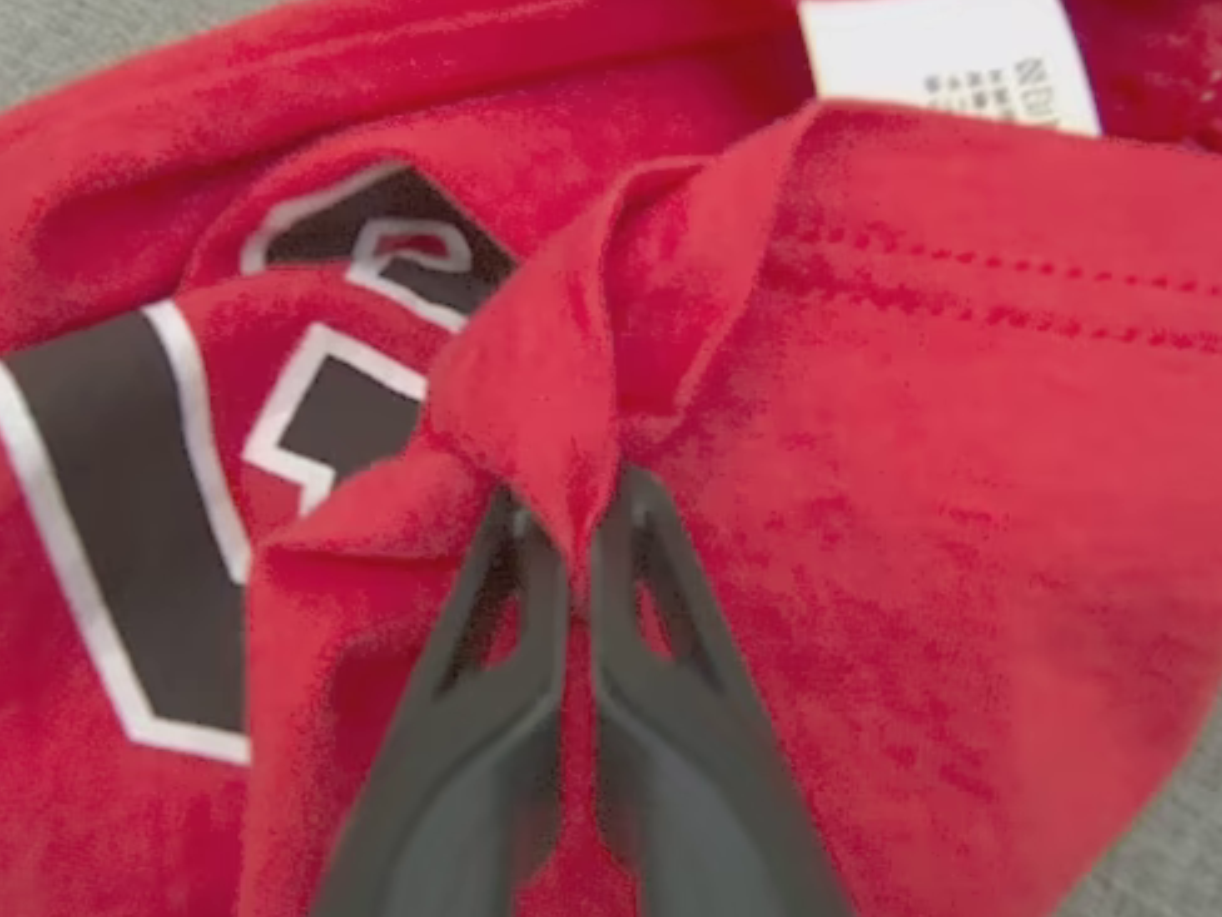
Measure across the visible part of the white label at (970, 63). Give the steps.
Physical span: about 2.7 cm
Opposite edges: (815, 79), (1080, 53)
Apparent span = sqrt((1080 - 815)^2 + (79 - 53)^2) = 266 px
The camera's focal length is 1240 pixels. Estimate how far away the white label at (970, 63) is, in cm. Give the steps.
Depth = focal length * physical span / apparent span = 1240 * 2.7 / 266 = 12.6 cm
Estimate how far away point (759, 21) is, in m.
0.126
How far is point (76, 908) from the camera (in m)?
0.111
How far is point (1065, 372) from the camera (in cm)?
11.7
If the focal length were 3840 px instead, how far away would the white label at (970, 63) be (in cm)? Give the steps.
Depth = focal length * physical span / apparent span = 3840 * 2.7 / 266 = 39.0 cm
